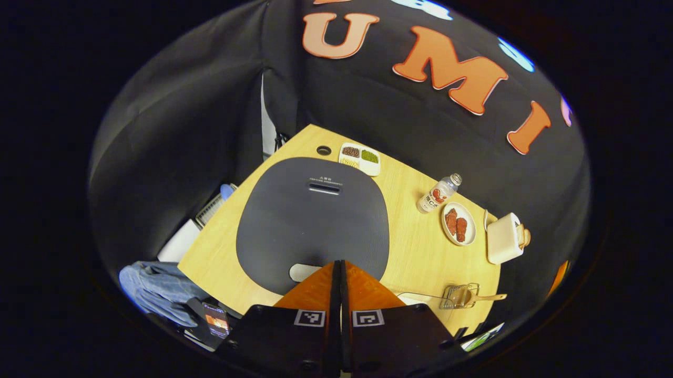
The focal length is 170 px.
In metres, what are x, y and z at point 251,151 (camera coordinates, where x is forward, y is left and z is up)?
(1.053, 0.608, 0.319)

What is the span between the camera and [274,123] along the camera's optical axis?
965 millimetres

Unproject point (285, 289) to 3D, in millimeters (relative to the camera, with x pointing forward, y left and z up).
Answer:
(163, 62, -134)

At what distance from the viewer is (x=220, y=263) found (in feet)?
0.964

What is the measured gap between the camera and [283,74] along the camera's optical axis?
63.5 centimetres

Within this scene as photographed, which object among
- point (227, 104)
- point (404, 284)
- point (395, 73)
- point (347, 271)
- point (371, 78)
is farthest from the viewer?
point (227, 104)

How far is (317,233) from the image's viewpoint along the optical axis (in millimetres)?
219

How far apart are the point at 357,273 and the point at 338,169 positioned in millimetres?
221

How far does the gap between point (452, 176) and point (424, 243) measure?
264 millimetres

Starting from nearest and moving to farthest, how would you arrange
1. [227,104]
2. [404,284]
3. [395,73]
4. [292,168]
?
1. [292,168]
2. [404,284]
3. [395,73]
4. [227,104]

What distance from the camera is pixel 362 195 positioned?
281mm

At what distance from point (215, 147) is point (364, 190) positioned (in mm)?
857

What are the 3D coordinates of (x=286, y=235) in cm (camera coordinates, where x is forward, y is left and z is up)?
(20.6, 6.6, -6.6)

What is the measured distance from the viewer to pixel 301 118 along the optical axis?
85.0 centimetres

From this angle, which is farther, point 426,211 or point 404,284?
point 426,211

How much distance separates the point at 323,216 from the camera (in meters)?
0.238

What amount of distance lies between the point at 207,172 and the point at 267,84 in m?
0.661

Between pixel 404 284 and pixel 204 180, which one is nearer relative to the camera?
pixel 404 284

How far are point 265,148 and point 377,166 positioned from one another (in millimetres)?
962

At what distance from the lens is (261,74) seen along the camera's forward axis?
61.5cm

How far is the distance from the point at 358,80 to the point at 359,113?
168 mm

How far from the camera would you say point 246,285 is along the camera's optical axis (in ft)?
0.930
